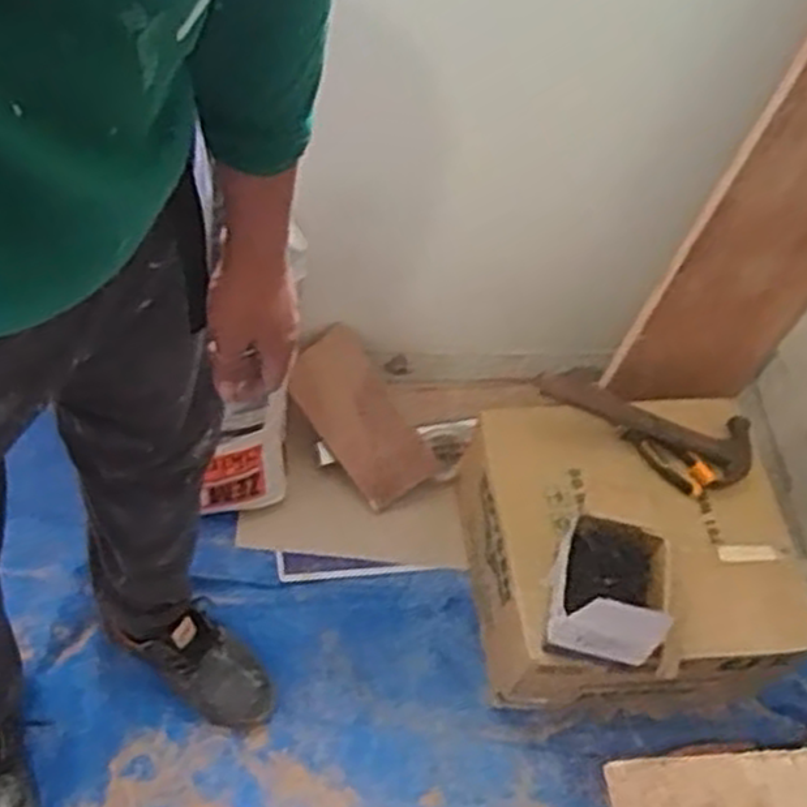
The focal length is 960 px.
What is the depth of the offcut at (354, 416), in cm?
149.1
